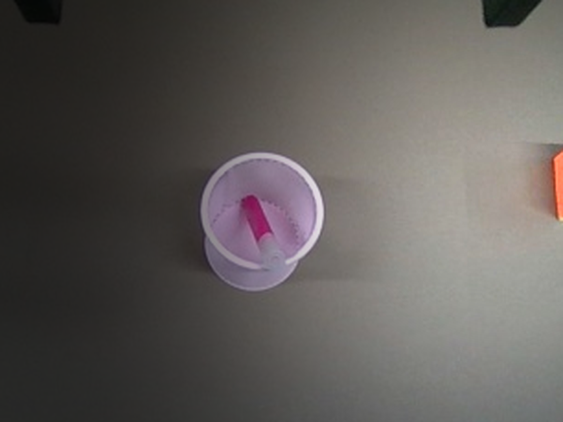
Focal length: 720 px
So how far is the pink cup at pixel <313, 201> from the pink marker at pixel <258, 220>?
72 millimetres
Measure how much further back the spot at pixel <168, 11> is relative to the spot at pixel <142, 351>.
93 millimetres
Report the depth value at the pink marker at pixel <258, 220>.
599 millimetres
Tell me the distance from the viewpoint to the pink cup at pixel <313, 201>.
543 millimetres
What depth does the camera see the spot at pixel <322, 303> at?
615 millimetres
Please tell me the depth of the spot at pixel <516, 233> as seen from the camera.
654 millimetres
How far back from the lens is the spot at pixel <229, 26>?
681 millimetres
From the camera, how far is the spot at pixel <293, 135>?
657 millimetres
